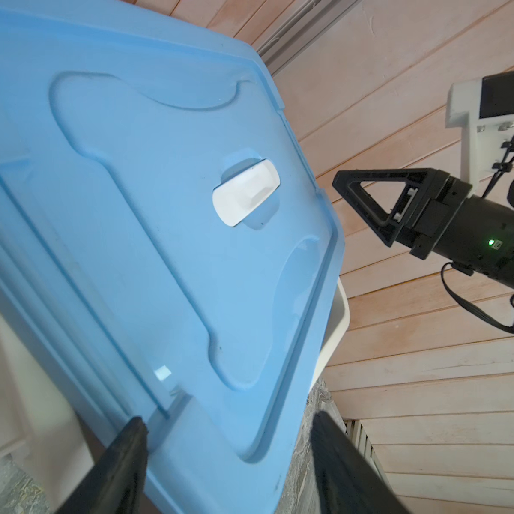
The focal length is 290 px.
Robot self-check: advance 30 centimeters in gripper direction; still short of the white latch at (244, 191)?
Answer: no
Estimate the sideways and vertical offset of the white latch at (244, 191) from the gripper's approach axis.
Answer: 1.3 centimeters to the right and 4.0 centimeters up
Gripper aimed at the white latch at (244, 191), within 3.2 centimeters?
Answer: no
